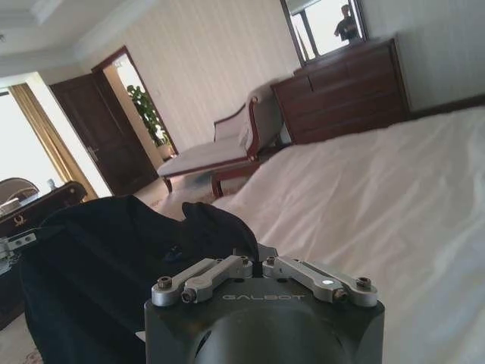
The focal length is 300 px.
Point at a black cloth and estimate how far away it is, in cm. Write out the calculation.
Position in the image: (347, 30)
Endpoints: (344, 20), (350, 39)
Apparent size = sqrt((350 - 344)**2 + (39 - 20)**2) = 20 px
True size ~ 18.9 cm
Distance = focal length * true size / apparent size = 300 * 18.9 / 20 = 283.5 cm
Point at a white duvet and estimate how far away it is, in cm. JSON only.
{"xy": [384, 205], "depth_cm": 81.9}
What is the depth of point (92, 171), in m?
4.665
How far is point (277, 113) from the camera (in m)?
3.269
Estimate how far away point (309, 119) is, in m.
2.975
